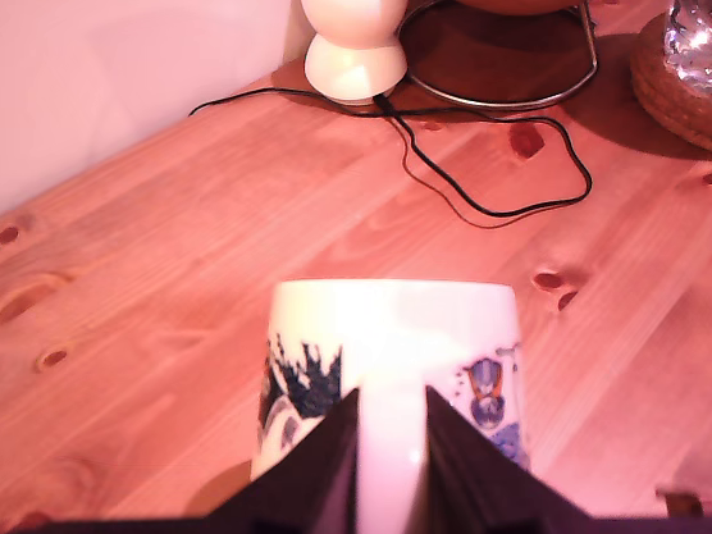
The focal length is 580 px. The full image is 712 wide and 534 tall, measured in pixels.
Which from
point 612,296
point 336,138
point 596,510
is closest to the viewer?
point 596,510

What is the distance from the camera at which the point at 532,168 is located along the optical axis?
1.387 feet

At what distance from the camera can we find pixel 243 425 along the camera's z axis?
0.979 feet

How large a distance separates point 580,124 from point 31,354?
410mm

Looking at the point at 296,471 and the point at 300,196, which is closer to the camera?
the point at 296,471

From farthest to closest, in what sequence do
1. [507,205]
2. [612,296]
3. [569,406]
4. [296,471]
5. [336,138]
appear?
[336,138]
[507,205]
[612,296]
[569,406]
[296,471]

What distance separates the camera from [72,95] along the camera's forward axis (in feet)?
1.311

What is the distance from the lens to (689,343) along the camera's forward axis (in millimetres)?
323

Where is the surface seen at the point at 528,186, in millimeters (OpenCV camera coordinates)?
(123, -58, 410)

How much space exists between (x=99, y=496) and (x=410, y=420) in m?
0.228

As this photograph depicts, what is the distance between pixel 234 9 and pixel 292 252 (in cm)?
21.0

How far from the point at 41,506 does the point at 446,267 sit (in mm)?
249

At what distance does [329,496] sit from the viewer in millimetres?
90

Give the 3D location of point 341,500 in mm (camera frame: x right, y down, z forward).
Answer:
(-2, 40, 97)

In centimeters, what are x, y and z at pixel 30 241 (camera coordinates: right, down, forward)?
(-21.0, -1.6, 38.5)

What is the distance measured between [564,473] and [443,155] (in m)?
0.244

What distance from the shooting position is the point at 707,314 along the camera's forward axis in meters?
0.336

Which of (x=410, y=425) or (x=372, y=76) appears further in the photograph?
(x=372, y=76)

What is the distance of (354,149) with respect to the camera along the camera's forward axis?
0.441m

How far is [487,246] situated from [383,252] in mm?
68

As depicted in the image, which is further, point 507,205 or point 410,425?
point 507,205

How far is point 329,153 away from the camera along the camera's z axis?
438mm

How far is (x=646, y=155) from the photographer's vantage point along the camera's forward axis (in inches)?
16.86
